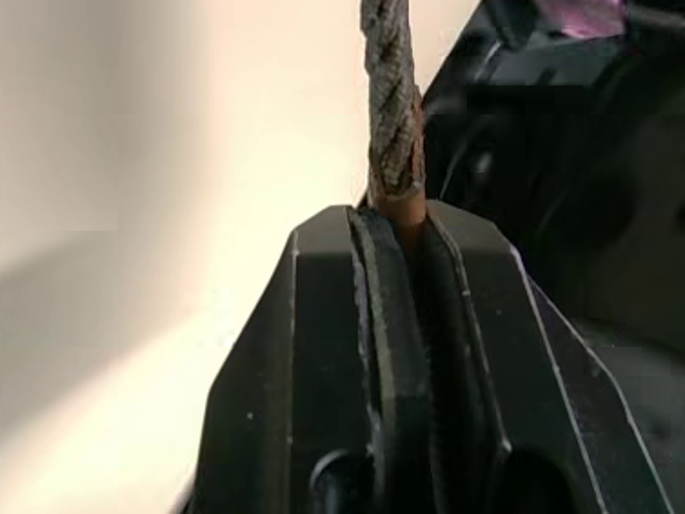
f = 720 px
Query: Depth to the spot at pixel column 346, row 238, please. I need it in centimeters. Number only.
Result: 7.7
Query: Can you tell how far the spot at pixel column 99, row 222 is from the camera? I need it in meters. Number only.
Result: 0.118
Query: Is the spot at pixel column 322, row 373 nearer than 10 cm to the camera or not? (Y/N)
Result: Y
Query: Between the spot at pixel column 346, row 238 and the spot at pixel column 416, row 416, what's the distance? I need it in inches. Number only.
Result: 0.9
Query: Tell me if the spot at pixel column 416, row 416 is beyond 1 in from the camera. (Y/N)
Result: Y
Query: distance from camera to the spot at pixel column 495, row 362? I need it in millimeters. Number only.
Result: 63
